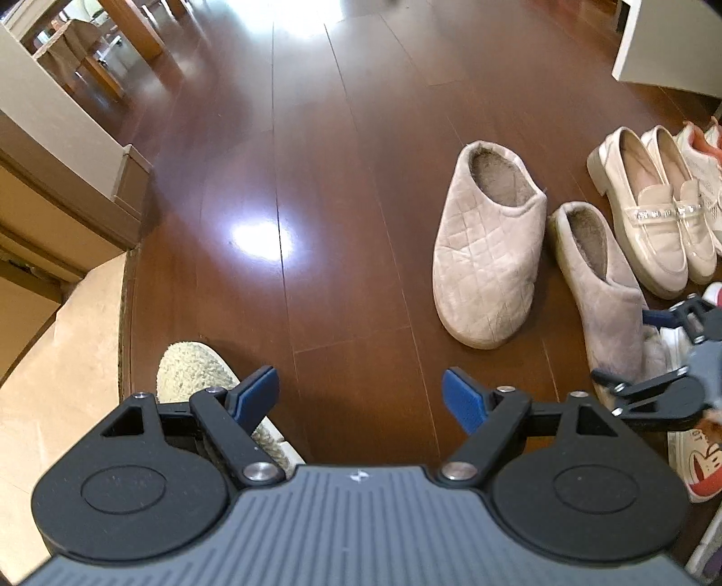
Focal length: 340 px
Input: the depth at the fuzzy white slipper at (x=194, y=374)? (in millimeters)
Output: 341 millimeters
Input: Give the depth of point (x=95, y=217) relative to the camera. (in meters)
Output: 0.427 meters
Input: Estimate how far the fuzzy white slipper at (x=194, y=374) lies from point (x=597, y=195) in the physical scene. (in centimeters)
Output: 57.6 centimeters
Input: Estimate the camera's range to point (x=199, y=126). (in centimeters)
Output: 60.8 centimeters
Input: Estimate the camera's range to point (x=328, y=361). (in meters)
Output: 0.386 meters
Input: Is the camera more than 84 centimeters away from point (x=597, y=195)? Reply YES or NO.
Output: NO
